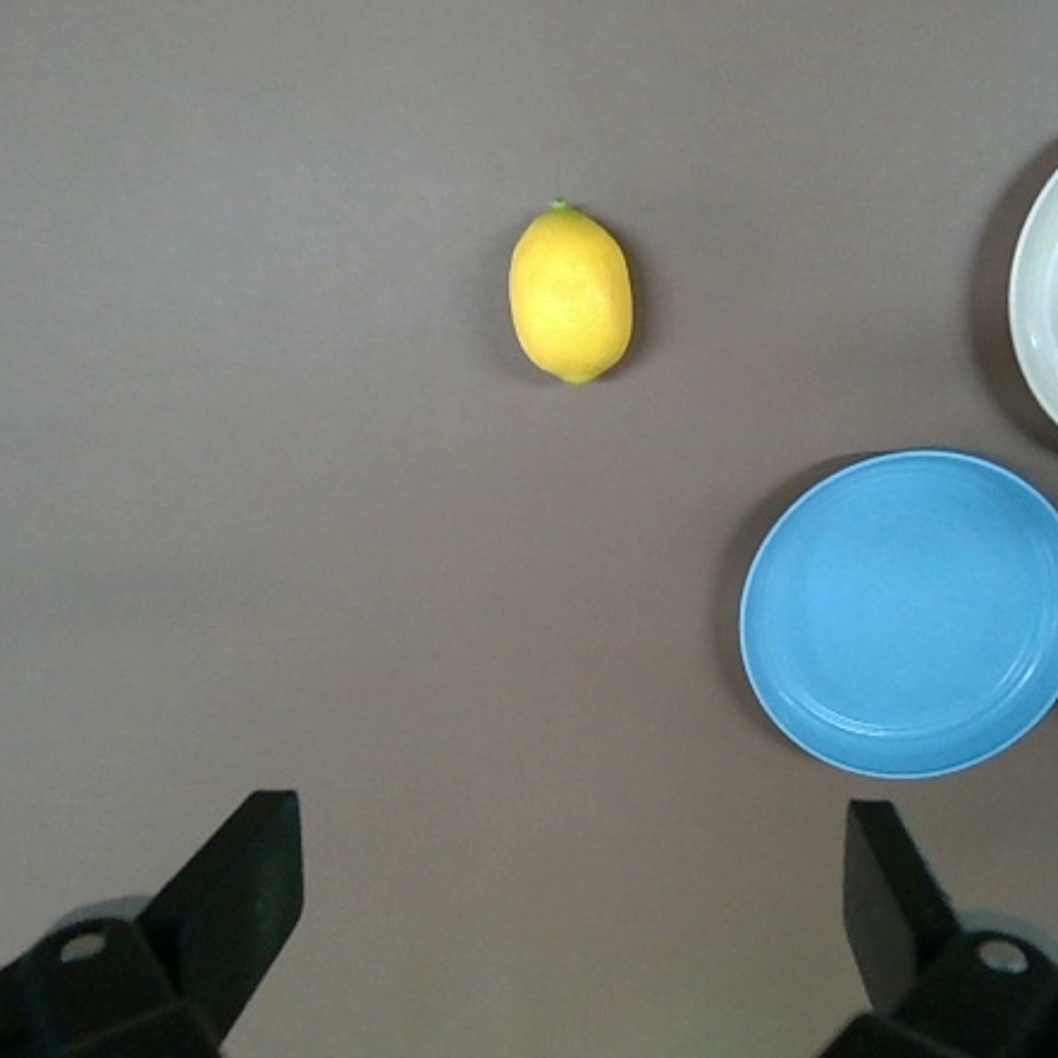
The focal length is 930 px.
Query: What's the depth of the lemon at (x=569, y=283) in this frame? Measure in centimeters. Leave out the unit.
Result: 45.4
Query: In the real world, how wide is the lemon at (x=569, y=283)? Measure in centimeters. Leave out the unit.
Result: 6.0
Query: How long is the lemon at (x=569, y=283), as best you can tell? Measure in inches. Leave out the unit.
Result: 3.5
